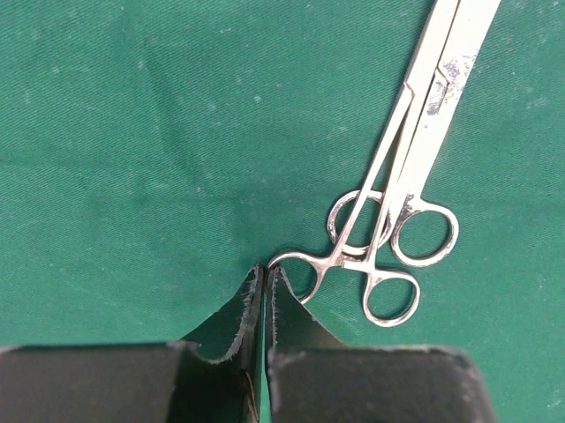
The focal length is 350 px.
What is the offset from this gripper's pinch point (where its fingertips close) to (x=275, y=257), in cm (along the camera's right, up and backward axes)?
(0.3, 0.6, 0.6)

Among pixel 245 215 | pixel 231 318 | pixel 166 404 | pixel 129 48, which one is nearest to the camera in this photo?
pixel 166 404

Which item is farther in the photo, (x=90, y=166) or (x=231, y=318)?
(x=90, y=166)

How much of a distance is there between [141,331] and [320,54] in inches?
5.64

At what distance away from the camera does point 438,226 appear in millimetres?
136

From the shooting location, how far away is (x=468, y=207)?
0.13 metres

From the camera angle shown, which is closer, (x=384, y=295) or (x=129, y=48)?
(x=129, y=48)

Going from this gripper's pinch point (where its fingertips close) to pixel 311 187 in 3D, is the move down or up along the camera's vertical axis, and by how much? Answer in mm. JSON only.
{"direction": "up", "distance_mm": 35}

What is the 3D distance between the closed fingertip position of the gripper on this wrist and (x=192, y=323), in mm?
46

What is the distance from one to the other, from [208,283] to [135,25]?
100 mm

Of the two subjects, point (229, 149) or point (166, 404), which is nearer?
point (166, 404)

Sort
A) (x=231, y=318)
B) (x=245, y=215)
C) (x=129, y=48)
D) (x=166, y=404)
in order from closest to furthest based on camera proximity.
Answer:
(x=166, y=404), (x=231, y=318), (x=129, y=48), (x=245, y=215)

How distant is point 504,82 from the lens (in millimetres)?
113

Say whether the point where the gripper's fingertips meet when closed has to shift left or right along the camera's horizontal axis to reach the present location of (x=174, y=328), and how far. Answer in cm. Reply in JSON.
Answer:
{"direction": "left", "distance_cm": 4.5}

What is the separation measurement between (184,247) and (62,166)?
54 mm

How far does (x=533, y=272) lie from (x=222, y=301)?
0.14 meters

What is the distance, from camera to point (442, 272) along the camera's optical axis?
145 millimetres

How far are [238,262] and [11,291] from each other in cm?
10.4

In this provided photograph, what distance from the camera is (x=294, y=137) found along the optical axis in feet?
0.40

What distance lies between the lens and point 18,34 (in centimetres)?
10.9

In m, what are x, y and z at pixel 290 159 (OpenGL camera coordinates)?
(0.001, 0.020, -0.125)

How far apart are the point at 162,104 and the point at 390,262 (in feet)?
0.35

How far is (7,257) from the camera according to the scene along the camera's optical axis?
0.475ft

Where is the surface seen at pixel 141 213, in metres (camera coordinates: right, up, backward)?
(-0.058, 0.000, -0.135)

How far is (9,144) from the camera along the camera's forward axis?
0.12m

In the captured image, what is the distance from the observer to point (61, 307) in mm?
156

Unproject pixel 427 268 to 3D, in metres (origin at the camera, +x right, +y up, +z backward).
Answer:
(0.059, -0.023, -0.144)
